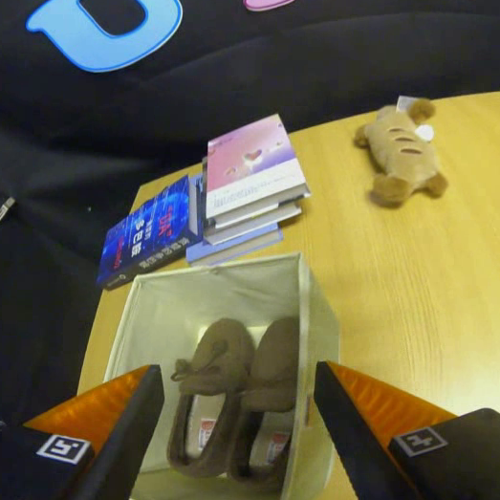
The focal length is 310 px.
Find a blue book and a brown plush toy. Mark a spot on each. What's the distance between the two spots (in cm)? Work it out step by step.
Blue book: pixel (207, 253), depth ≈ 51.2 cm
Brown plush toy: pixel (403, 153), depth ≈ 41.0 cm
Difference across the image ≈ 34.9 cm
Depth difference = 51.2 - 41.0 = 10.2 cm
Straight-line distance = √(difference across the image² + depth difference²) = √(34.9² + 10.2²) = 36.4 cm
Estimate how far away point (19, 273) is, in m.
0.787
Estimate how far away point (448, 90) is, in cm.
54.9
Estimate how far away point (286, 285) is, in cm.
29.9
